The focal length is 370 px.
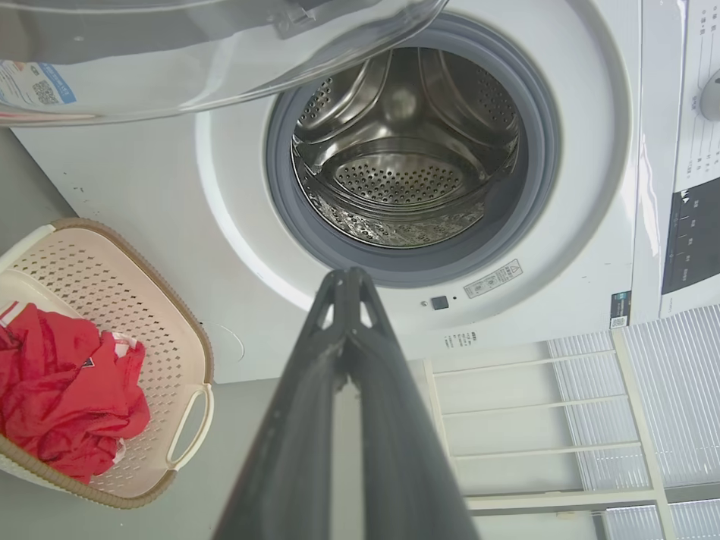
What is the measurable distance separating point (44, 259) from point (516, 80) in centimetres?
57.6

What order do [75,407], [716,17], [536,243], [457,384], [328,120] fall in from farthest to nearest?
[457,384], [328,120], [536,243], [75,407], [716,17]

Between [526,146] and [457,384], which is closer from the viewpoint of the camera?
[526,146]

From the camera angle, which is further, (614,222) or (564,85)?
(614,222)

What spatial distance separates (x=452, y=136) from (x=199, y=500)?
84.3cm

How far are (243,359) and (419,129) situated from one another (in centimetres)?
57.5

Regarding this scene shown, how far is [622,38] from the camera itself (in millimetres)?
330

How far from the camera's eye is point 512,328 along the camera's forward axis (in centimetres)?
54.8

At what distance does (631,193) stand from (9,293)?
28.34 inches

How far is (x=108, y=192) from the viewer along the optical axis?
0.48 m

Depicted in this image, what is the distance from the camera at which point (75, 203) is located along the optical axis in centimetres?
50.2

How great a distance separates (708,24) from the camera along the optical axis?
319 millimetres

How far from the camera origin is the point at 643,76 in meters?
0.35

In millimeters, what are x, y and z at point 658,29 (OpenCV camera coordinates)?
(274, -221, 323)

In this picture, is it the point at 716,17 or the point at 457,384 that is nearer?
the point at 716,17

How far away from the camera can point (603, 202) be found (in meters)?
0.43

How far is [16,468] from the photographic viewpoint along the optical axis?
0.32 metres

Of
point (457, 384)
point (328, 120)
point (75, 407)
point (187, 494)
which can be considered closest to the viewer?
point (75, 407)

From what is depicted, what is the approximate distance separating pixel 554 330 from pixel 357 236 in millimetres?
319

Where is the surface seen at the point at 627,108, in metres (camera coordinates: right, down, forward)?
(0.270, -0.164, 0.366)

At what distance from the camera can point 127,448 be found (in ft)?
1.57

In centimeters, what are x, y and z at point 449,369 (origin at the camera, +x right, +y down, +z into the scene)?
(47.9, 53.9, 203.3)

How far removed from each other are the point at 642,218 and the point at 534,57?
0.757 ft
